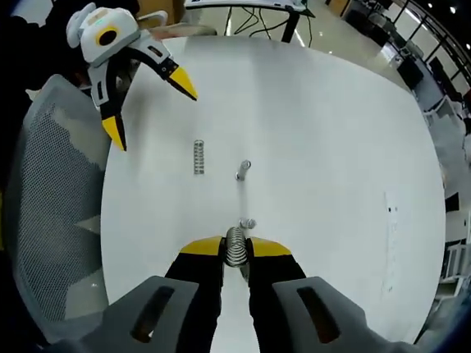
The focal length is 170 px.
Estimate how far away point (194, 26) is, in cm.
66.9
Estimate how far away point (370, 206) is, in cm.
26.4
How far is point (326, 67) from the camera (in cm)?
38.9
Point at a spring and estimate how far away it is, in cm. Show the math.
Location: (198, 143)
Opposite edges: (198, 139), (198, 174)
Apparent size = 174 − 139 = 35 px
Physical size ≈ 5.5 cm
Depth = focal length × physical size / apparent size = 170 × 5.5 / 35 = 26.7 cm
